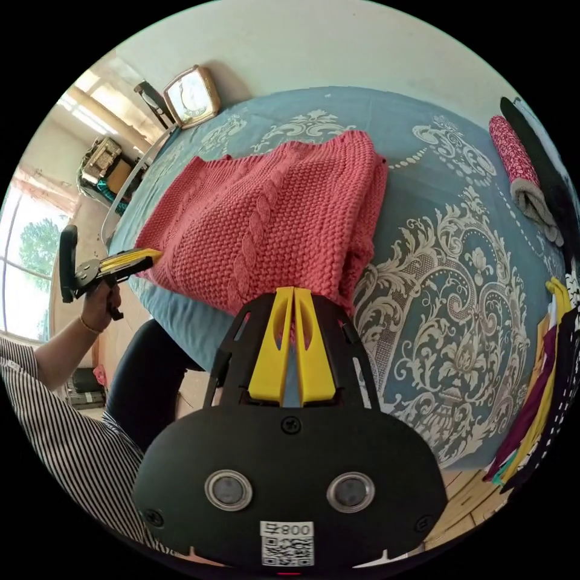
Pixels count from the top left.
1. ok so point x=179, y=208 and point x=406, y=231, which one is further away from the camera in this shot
point x=179, y=208
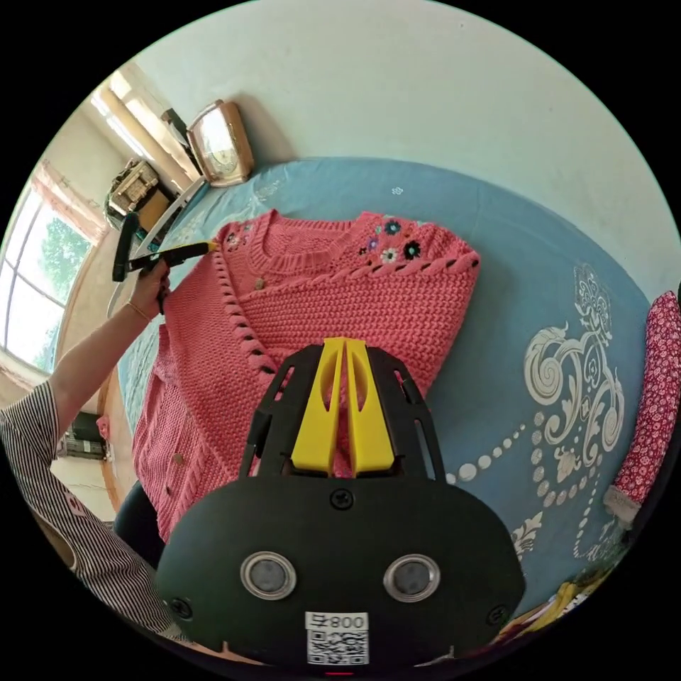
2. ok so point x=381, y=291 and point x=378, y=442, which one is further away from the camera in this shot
point x=381, y=291
